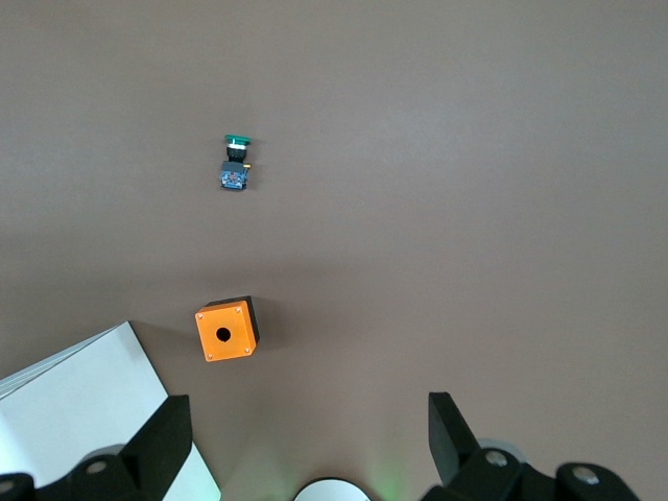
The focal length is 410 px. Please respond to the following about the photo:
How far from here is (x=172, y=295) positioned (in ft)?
2.15

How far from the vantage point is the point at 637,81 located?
58.5 centimetres

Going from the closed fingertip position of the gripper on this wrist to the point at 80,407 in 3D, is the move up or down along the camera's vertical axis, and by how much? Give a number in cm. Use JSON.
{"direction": "down", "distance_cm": 13.1}

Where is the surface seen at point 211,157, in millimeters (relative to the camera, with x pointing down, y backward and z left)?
(-146, -620, 192)

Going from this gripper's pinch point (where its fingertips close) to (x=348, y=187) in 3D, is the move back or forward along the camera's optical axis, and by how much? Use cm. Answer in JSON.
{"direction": "forward", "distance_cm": 45.7}

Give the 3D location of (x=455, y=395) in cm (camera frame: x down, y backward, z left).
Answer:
(23.8, -67.0, -19.8)

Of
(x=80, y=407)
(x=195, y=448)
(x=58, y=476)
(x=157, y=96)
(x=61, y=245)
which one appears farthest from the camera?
(x=195, y=448)

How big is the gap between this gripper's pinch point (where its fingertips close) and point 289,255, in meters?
0.48

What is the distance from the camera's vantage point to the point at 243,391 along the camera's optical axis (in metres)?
0.68

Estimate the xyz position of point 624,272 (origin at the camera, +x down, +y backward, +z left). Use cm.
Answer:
(3.3, -63.0, -45.4)

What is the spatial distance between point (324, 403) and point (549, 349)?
0.38 metres

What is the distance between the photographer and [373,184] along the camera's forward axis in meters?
0.62

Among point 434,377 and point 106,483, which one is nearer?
point 106,483

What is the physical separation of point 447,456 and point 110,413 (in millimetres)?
551

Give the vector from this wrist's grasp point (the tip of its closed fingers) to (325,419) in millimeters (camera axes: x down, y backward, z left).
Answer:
(224, -520, 8)

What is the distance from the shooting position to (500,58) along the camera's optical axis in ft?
1.92

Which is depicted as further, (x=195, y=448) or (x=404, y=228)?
(x=195, y=448)

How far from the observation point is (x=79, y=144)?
621mm

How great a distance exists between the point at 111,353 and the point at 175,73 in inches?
16.74

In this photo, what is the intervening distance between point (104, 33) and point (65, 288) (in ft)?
1.32

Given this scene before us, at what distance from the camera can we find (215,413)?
0.69 meters

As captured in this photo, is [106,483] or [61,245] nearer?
[106,483]

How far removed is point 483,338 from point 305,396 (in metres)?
0.31

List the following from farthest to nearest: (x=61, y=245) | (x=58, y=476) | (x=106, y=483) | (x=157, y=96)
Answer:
(x=61, y=245) > (x=157, y=96) > (x=58, y=476) > (x=106, y=483)

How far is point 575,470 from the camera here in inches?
3.83

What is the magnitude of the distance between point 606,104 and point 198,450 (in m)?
0.86

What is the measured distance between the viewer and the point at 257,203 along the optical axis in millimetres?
629
